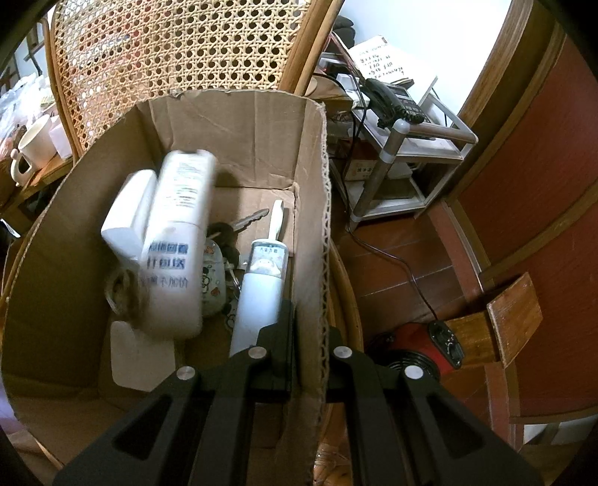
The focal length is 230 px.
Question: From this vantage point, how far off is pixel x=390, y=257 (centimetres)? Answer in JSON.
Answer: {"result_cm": 73.3}

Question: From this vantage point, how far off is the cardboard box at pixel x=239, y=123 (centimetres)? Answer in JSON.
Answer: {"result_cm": 16.4}

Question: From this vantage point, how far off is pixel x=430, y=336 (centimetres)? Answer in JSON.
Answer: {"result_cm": 43.4}

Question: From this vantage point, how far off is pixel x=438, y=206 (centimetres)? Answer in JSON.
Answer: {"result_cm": 87.8}

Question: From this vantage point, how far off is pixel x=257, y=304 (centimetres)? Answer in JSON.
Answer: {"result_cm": 14.1}

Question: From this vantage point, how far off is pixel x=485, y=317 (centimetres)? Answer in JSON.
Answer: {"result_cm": 42.2}

